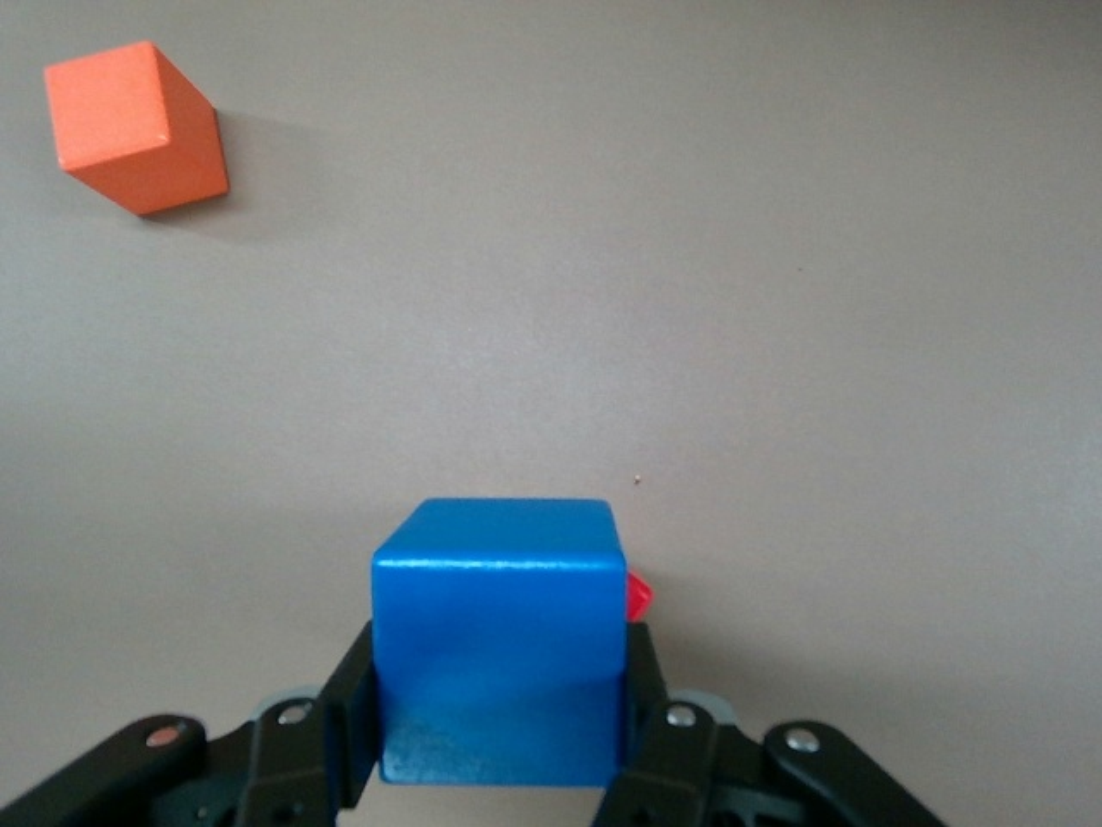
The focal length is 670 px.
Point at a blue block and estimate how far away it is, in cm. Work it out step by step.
Location: (500, 595)
Endpoints: (374, 642), (624, 642)
Size in pixels = 624 - 374 = 250 px
True size ≈ 4.8 cm
Depth = focal length · true size / size in pixels = 670 · 4.8 / 250 = 12.9 cm
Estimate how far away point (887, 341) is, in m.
0.305
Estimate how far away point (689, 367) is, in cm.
30.8
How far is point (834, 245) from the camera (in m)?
0.312
